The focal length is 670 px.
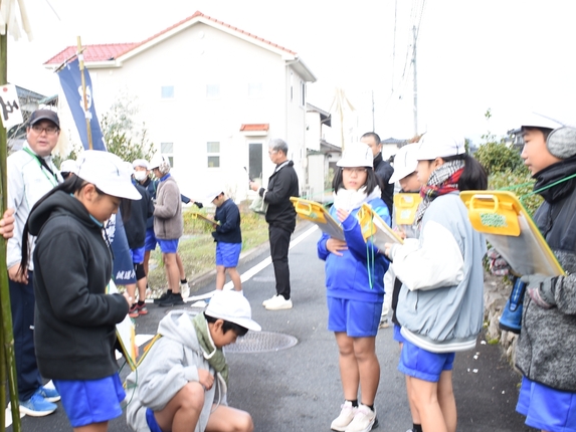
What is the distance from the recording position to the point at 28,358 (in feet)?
15.3

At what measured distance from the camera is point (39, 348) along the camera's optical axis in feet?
9.78

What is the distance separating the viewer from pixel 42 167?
4.58m

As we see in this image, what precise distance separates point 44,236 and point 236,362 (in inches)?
143

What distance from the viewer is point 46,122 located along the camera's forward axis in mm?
4561

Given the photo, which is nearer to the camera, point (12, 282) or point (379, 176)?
point (12, 282)

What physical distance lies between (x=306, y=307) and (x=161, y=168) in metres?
2.65

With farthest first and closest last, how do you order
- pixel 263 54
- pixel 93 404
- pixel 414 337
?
pixel 263 54
pixel 414 337
pixel 93 404

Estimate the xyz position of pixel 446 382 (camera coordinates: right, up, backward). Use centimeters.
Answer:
(89, -94, -383)

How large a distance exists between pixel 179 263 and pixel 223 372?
546 centimetres

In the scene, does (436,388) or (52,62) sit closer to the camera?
(436,388)

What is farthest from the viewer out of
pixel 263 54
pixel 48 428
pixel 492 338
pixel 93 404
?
pixel 263 54

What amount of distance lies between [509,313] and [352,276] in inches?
56.9

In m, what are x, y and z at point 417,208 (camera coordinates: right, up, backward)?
(0.81, 0.05, -4.30)

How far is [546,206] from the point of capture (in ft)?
10.1

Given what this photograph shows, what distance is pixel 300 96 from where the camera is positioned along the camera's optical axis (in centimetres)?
3463

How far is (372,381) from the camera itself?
4.54 m

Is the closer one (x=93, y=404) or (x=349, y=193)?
(x=93, y=404)

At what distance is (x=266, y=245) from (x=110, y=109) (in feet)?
56.5

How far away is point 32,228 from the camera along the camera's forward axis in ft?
9.91

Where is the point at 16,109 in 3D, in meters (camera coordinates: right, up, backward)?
(-1.04, 0.41, -2.50)

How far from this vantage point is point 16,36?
2544 millimetres

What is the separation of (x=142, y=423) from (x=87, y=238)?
1228 millimetres
